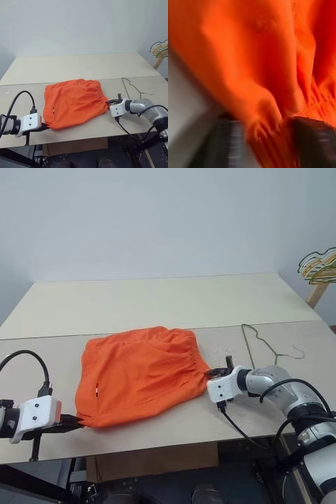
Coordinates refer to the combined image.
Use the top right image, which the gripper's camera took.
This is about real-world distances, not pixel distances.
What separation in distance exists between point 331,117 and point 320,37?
3.6cm

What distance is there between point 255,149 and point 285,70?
33 mm

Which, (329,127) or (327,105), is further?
(327,105)

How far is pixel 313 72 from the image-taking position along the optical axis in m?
0.110

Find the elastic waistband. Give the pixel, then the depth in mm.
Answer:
[273, 164], 98 mm

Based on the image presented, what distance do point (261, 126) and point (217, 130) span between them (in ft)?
0.080

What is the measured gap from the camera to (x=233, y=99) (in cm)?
8.3

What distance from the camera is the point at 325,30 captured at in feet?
0.353

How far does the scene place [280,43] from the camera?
86mm

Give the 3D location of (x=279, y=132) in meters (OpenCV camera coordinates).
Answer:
(0.010, 0.018, 0.096)

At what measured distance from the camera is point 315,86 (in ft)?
0.361

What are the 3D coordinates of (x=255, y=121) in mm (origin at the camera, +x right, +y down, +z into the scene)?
(1, 13, 90)

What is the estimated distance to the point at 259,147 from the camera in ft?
0.317

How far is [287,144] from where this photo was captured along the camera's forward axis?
9.7 centimetres

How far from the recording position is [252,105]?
0.283ft

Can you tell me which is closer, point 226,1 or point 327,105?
point 226,1

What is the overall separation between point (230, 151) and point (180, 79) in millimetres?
36
